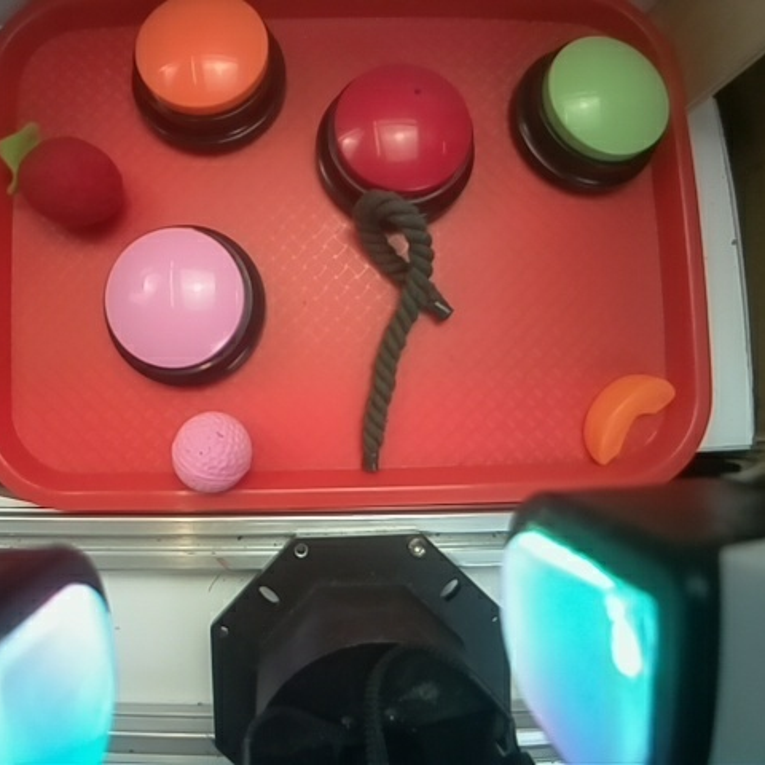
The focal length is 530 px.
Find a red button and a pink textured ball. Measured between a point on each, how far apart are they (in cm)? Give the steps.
Red button: pixel (399, 131), depth ~ 25.9 cm
Pink textured ball: pixel (214, 451), depth ~ 25.8 cm
Gap across the image ~ 18.4 cm
Depth gap = 25.9 - 25.8 = 0.1 cm
Distance = sqrt(gap across the image**2 + depth gap**2) = sqrt(18.4**2 + 0.1**2) = 18.4 cm
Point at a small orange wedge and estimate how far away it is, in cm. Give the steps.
Pixel: (623, 415)
Edge pixels: (585, 448), (657, 376)
Apparent size = sqrt((657 - 585)**2 + (448 - 376)**2) = 102 px
True size ~ 5.7 cm
Distance from the camera = focal length * true size / apparent size = 530 * 5.7 / 102 = 29.6 cm
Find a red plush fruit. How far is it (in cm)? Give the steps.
Pixel: (67, 180)
Edge pixels: (0, 146), (121, 207)
Apparent size = sqrt((121 - 0)**2 + (207 - 146)**2) = 136 px
True size ~ 6.8 cm
Distance from the camera = focal length * true size / apparent size = 530 * 6.8 / 136 = 26.5 cm
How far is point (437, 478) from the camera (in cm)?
28.4
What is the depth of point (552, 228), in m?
0.296
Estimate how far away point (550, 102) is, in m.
0.268
